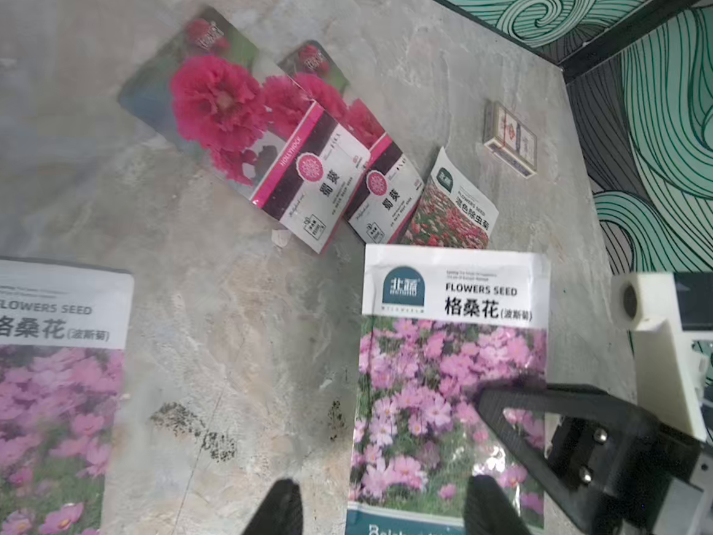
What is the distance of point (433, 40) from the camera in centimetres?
49.9

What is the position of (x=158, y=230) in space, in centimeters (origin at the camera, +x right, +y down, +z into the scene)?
(-13.1, -2.4, 28.5)

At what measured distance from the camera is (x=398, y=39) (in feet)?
1.520

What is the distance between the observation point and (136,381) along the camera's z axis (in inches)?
10.19

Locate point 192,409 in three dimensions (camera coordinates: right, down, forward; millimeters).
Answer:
(-103, 84, 272)

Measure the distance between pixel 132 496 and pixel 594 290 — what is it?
1.938ft

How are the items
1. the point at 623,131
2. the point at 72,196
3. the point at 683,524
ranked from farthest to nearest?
the point at 623,131
the point at 72,196
the point at 683,524

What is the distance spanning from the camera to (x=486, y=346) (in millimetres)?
238

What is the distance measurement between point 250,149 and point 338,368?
177 mm

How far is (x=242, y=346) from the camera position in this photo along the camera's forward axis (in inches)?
11.70

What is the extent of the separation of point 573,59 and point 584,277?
39.0 cm

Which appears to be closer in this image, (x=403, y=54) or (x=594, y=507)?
(x=594, y=507)

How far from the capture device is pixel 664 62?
0.611 metres

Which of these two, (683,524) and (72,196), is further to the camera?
(72,196)

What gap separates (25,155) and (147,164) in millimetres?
63

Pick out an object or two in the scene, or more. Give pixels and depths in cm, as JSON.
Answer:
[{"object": "red-pink field packet", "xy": [453, 213], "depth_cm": 44.6}]

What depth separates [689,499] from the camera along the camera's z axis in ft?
0.606

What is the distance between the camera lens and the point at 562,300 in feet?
1.742
